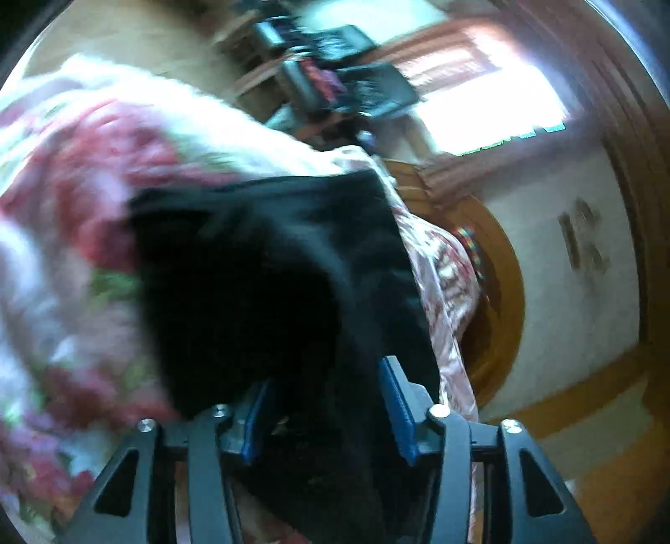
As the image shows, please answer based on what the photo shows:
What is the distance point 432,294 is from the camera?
26.83 inches

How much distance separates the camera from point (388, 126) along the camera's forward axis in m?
1.64

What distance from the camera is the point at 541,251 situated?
1452mm

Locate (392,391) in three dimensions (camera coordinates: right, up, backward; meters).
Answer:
(0.024, -0.038, -0.090)

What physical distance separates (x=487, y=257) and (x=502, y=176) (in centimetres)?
62.3

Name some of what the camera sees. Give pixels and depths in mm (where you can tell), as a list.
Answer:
- flowery bedspread [71, 218]
- black pants [268, 276]
- bright window [482, 105]
- round wooden headboard [501, 293]: 1608 mm

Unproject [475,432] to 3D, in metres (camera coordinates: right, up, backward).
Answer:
(0.047, -0.045, -0.064)

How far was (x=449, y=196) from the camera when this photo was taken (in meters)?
1.55

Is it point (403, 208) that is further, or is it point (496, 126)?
point (496, 126)

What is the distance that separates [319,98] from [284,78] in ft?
0.99

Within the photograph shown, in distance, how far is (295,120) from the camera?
135.2 centimetres

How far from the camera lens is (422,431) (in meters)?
0.07

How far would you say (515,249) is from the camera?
1539 millimetres

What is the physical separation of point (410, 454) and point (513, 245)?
6.676 feet

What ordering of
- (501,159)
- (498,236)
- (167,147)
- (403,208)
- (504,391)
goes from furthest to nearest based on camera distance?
(504,391), (498,236), (501,159), (403,208), (167,147)

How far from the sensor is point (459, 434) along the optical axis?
0.201 ft

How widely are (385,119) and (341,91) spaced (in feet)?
1.48

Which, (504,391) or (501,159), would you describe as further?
(504,391)
